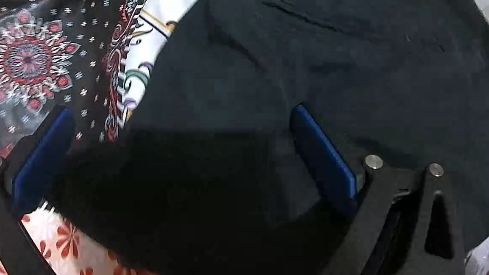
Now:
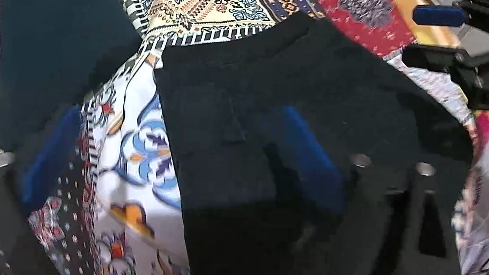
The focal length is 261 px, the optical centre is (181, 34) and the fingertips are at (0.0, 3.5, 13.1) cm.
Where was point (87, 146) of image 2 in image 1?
out of view
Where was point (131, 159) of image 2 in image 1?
out of view
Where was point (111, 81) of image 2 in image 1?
out of view
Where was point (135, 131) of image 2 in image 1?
out of view
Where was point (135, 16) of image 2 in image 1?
out of view
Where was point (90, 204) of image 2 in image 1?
[122, 38]
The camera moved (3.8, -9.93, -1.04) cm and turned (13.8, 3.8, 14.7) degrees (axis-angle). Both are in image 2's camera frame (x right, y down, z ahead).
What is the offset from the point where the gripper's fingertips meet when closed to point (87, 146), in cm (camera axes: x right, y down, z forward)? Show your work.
In image 1: out of view, so can't triangulate
Depth ≈ 24.1 cm
Right of the camera ≈ -9.8 cm
Down from the camera ≈ 11.7 cm
From the fingertips = (right, down, depth) - fingertips = (-9.8, 11.7, 24.1) - (0.0, 3.5, 13.1) = (-9.8, 8.2, 11.0) cm
Between the fingers? no
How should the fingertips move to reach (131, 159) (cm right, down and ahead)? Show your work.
In image 1: out of view, so can't triangulate
Depth ≈ 18.4 cm
Right of the camera ≈ -3.9 cm
Down from the camera ≈ 9.7 cm
From the fingertips = (right, down, depth) - fingertips = (-3.9, 9.7, 18.4) - (0.0, 3.5, 13.1) = (-3.9, 6.2, 5.3) cm
Between the fingers? no
